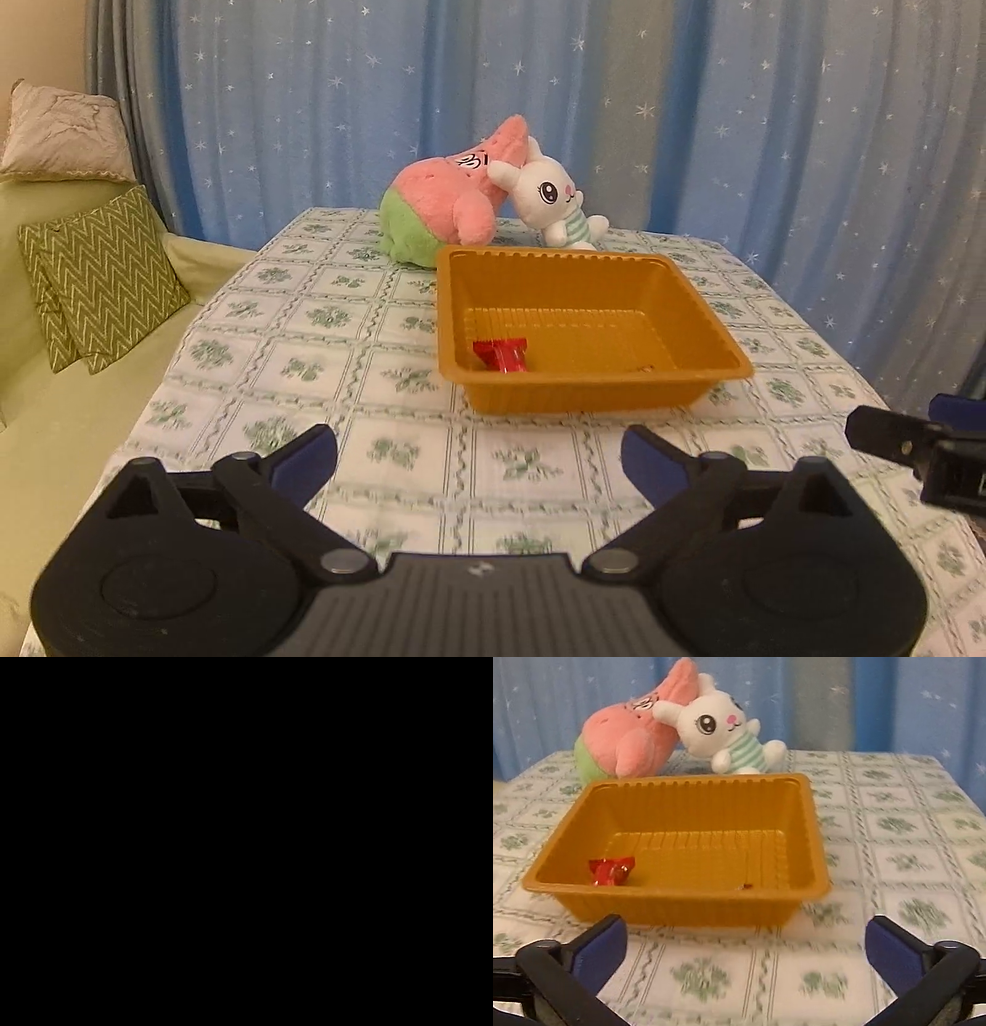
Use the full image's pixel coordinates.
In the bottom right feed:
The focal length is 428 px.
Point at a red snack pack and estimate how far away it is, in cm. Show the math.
Pixel: (611, 869)
Endpoints: (591, 873), (632, 870)
Span in the image = sqrt((632 - 591)^2 + (873 - 870)^2) = 41 px
True span ≈ 4.2 cm
Depth = focal length * true span / span in the image = 428 * 4.2 / 41 = 43.8 cm
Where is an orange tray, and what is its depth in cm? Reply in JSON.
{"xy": [810, 819], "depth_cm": 41.9}
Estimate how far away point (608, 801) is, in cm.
50.9
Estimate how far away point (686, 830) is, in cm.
51.8
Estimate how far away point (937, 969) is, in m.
0.078
